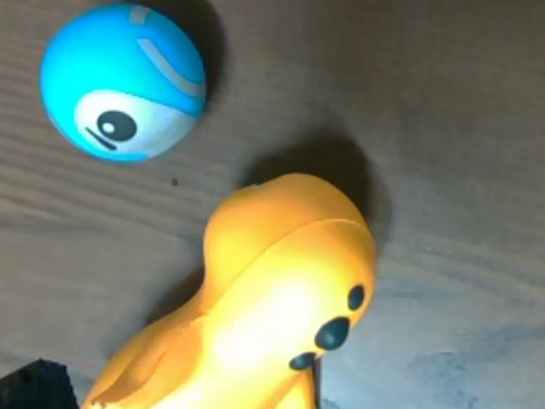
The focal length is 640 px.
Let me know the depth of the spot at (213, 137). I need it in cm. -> Approximately 27.9 centimeters.
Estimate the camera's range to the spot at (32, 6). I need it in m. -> Approximately 0.289 meters.
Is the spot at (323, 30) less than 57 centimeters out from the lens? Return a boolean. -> True
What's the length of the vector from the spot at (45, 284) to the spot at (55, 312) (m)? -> Approximately 0.013 meters.
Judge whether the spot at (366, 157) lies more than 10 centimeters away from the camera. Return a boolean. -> True
